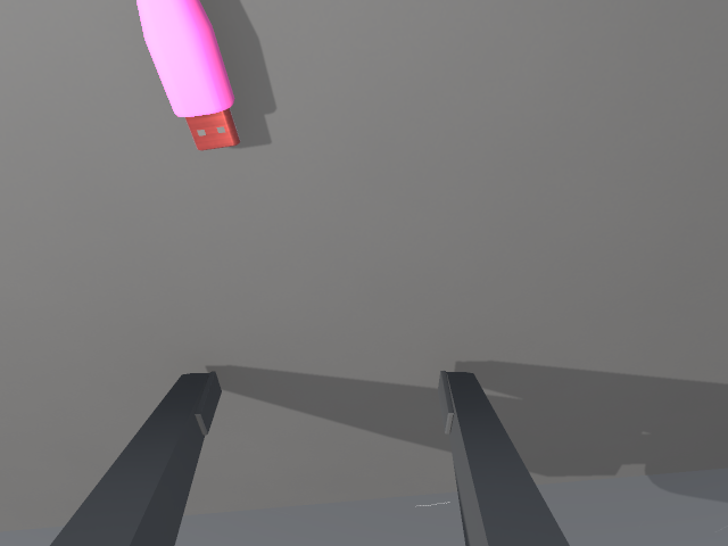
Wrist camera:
Prompt: Distance from the plug located at (x=190, y=68) to the surface at (x=263, y=395), in mm? Just the number.
Response: 96

Prompt: Distance from the surface at (x=675, y=488) to the surface at (x=718, y=455), in mm? Just the number.
Response: 28

Prompt: Distance from the surface at (x=438, y=539) to the surface at (x=372, y=543), in mm? Just the number.
Response: 32

Prompt: Distance from the surface at (x=713, y=415) to the surface at (x=668, y=309), in mm? Just the number.
Response: 62

Prompt: How far from the camera would you say the plug located at (x=190, y=68) is, in mm? Just the number.
Response: 70

Prompt: Can you tell how far the surface at (x=372, y=543) is from the camera, in mm? Just the number.
Response: 209

Prompt: Find the distance between the surface at (x=668, y=309) and the camera. In mm, please. Just the number.
Response: 116

